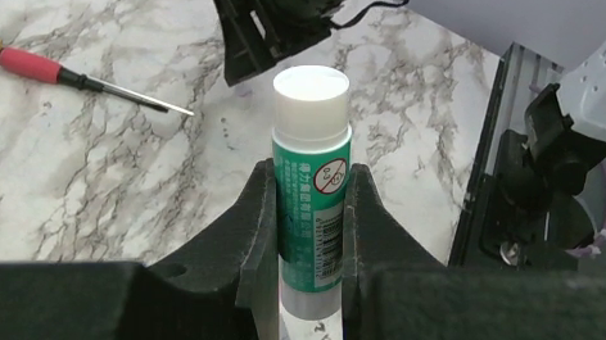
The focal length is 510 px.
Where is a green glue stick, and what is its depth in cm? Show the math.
Position in the image: (312, 128)
Endpoints: (277, 193), (344, 193)
Size in pixels = 344 - 277 = 67 px
Real size ≈ 1.6 cm
Depth = focal length × real size / size in pixels = 510 × 1.6 / 67 = 12.2 cm
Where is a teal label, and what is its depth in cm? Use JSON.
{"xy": [312, 180], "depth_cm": 11.9}
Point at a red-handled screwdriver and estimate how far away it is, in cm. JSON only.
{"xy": [21, 62], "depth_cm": 47.8}
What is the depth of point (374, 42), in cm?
70.9
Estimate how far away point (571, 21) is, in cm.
75.3
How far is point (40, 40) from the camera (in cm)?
52.5
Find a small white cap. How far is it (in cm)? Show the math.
Position in the image: (308, 93)
Endpoints: (275, 104), (347, 104)
Size in pixels = 347 - 275 = 72 px
Real size ≈ 1.6 cm
Depth = focal length × real size / size in pixels = 510 × 1.6 / 72 = 11.3 cm
